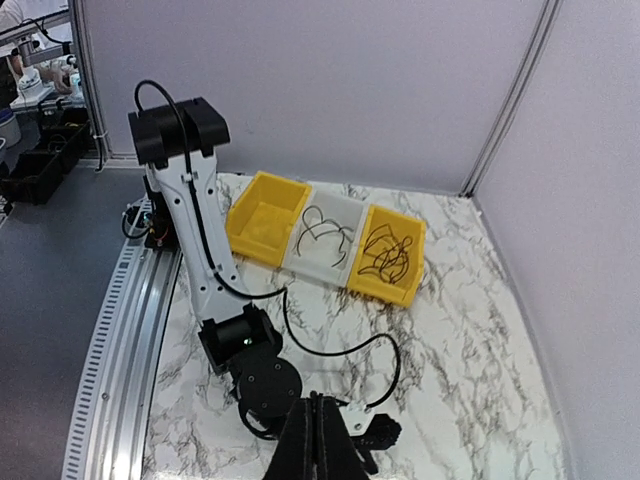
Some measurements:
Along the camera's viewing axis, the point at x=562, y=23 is 50.3 centimetres out.
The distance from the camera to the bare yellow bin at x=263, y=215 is 72.7 centimetres.
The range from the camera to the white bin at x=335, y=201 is 69.1 centimetres.
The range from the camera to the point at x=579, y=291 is 50.6 centimetres.
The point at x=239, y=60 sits 66.9 centimetres from the camera.
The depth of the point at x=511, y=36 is 60.5 centimetres.
